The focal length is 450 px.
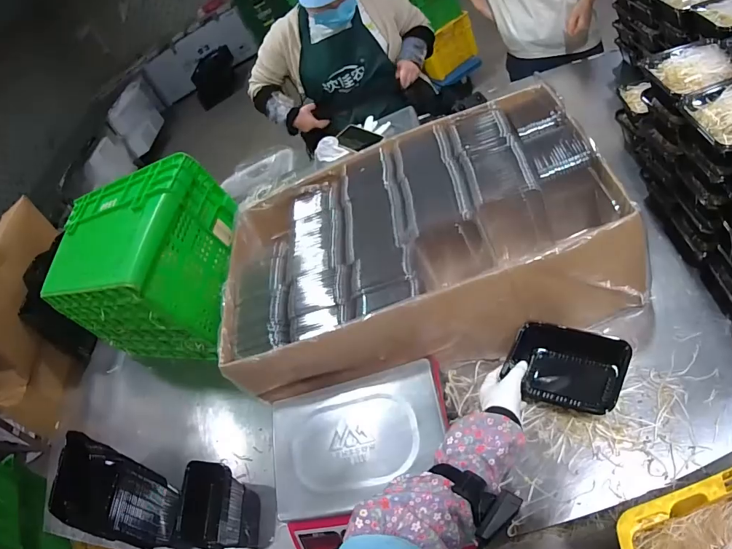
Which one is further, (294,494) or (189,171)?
(189,171)

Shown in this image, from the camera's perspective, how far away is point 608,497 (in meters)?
0.531

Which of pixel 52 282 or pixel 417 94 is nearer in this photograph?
pixel 52 282

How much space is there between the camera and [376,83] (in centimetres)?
122.7

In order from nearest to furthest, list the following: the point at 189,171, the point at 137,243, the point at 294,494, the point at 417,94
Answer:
the point at 294,494 → the point at 137,243 → the point at 189,171 → the point at 417,94

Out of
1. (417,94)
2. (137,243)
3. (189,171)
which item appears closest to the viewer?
(137,243)

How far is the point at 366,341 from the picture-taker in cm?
69.8

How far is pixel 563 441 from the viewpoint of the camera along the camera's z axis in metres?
0.605

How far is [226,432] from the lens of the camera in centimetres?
91.5

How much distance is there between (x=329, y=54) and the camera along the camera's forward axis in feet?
3.889

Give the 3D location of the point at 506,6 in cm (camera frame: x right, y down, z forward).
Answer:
(39.5, -79.5, 110.9)

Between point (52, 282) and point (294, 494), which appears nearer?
point (294, 494)

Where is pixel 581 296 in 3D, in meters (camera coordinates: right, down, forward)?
(0.333, 0.041, 0.643)

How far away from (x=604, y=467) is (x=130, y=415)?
114.3 centimetres

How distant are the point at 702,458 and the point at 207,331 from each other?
95.7 centimetres

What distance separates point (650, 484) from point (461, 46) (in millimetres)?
2853

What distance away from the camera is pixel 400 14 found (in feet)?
3.975

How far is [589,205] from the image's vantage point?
72.7 centimetres

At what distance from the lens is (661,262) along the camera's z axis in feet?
2.297

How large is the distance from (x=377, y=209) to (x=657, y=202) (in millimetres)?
539

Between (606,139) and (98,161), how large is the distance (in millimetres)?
4077

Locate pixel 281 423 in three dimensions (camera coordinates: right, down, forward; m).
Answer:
(-0.150, 0.256, 0.733)

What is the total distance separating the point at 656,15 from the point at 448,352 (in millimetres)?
880
